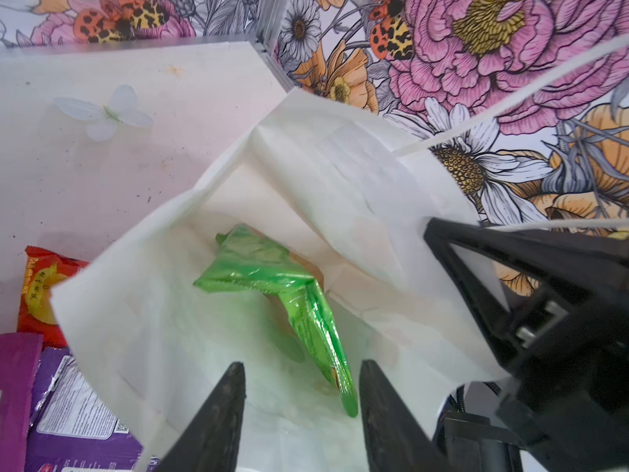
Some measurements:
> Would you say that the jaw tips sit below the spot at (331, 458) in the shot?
no
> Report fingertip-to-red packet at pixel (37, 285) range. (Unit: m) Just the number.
0.330
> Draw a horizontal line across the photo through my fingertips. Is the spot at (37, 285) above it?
yes
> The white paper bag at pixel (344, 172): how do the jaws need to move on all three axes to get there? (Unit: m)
0.026 right, 0.040 up, 0.111 forward
